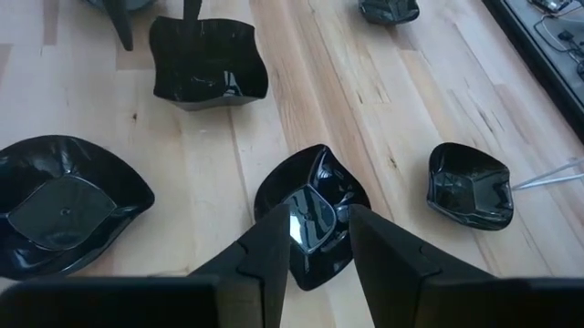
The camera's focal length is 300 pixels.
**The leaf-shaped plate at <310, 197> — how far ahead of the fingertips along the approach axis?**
10.4cm

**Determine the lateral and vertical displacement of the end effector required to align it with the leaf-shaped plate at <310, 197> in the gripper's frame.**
right: 0.3cm / down: 4.5cm

